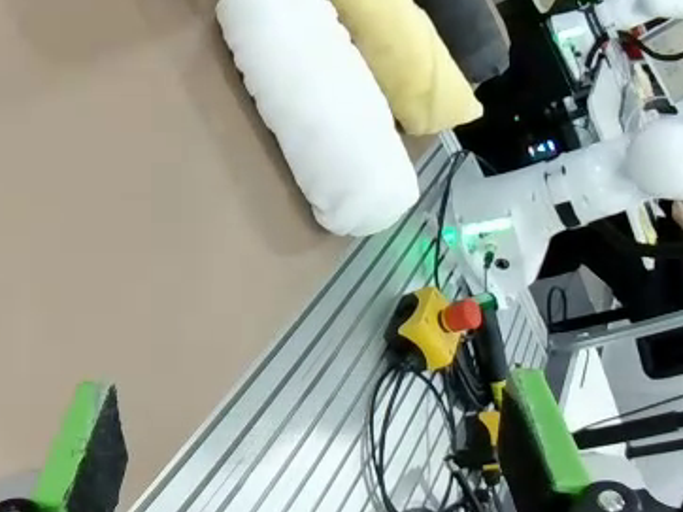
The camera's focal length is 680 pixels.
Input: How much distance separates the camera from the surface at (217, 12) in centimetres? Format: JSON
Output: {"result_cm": 47.9}
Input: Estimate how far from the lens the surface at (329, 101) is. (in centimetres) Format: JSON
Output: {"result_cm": 47.6}
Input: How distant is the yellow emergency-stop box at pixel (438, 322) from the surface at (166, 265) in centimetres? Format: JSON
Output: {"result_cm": 48.6}
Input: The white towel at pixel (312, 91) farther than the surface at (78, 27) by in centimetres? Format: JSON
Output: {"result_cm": 9.1}
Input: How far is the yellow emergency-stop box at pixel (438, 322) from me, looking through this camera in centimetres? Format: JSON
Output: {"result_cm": 82.9}
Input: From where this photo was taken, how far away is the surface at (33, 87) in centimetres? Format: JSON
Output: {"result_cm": 35.0}
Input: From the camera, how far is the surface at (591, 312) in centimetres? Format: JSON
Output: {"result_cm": 303.5}
